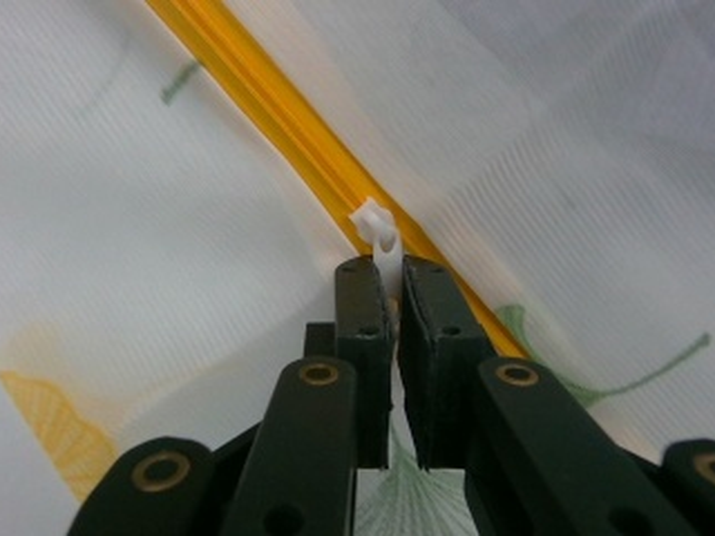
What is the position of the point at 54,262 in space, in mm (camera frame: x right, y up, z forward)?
(-78, 1, 122)

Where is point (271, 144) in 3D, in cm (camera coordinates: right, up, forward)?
(-2.0, 2.9, 11.3)

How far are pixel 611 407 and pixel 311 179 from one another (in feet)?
0.321

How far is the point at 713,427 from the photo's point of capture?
131mm

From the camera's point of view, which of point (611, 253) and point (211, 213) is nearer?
point (211, 213)

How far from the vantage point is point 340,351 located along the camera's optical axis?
0.076 metres

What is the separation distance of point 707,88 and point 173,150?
17.5cm

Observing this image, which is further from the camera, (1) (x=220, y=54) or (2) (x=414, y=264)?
(1) (x=220, y=54)

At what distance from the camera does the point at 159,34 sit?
0.409ft

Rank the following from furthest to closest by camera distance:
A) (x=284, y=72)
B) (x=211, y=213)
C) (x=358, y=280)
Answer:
1. (x=284, y=72)
2. (x=211, y=213)
3. (x=358, y=280)

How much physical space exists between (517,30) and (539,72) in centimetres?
1.5

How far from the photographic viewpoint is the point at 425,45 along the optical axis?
0.146 metres

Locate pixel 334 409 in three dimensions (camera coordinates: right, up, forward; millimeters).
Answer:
(-3, -18, 61)

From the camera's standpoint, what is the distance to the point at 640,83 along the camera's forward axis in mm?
159

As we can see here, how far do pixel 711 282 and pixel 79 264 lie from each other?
7.02 inches

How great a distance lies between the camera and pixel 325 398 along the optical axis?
6.3cm

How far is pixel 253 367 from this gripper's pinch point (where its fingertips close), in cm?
3.4

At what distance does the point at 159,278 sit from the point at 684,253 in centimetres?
15.2

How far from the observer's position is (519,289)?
0.444ft

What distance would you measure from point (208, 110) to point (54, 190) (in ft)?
0.152

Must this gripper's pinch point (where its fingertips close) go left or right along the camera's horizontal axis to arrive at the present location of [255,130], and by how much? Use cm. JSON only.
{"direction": "left", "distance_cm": 3.0}

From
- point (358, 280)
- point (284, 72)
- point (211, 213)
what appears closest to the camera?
point (358, 280)

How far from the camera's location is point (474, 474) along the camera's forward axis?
0.246 ft

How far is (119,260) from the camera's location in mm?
125

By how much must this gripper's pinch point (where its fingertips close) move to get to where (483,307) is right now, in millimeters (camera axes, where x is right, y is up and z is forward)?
(28, -4, 18)

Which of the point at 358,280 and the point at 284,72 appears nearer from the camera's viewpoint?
the point at 358,280

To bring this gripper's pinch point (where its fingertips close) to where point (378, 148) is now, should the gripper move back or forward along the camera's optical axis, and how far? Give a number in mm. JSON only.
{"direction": "forward", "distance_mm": 26}
